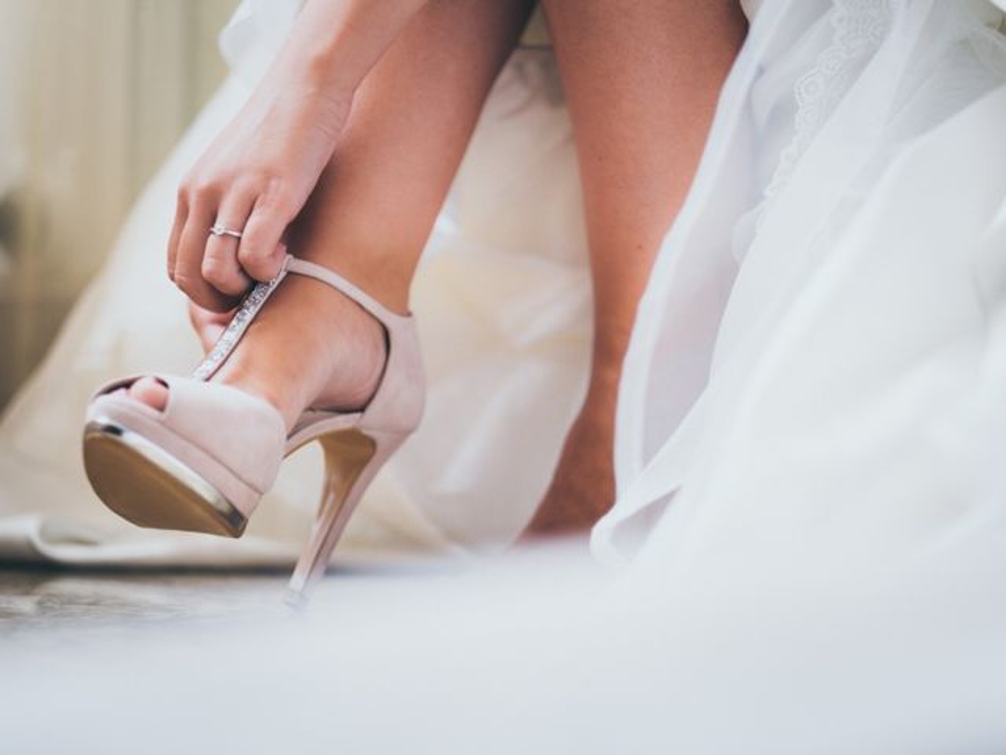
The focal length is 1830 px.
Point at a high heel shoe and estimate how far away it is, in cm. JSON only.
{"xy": [250, 438], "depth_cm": 97.8}
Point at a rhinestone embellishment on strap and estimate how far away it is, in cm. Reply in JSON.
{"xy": [238, 326], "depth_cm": 103.8}
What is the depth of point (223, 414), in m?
0.967
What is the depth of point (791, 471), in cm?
87.4
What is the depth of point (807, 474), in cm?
87.4
